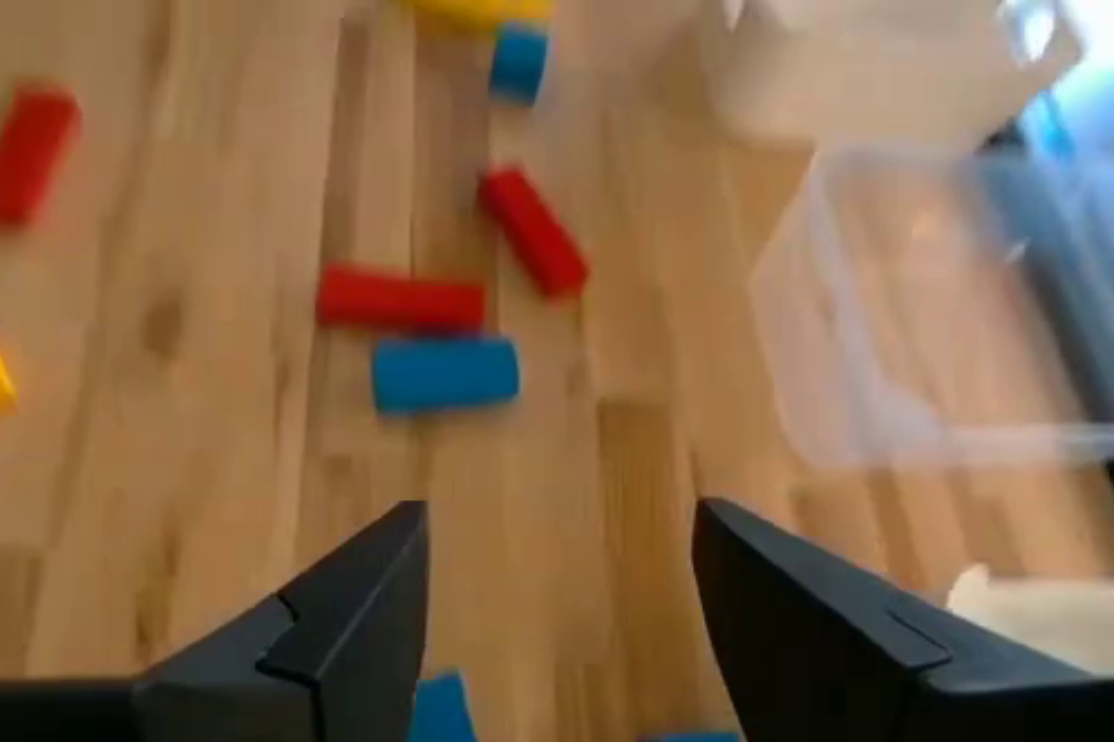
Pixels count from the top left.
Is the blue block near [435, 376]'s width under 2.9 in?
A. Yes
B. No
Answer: A. Yes
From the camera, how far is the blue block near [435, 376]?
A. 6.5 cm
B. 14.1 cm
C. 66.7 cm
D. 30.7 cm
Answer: D. 30.7 cm
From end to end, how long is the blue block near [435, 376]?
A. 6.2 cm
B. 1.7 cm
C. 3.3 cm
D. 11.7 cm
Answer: A. 6.2 cm
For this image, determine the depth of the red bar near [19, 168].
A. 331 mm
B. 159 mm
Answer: A. 331 mm
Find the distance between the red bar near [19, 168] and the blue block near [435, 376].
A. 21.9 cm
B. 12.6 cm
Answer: A. 21.9 cm
